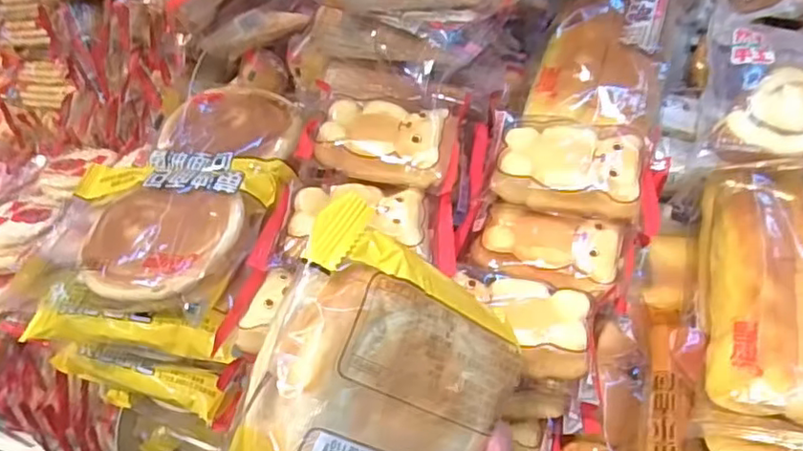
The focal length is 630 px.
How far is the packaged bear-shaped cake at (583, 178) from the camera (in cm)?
36.1
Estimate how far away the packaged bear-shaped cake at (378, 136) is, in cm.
38.0
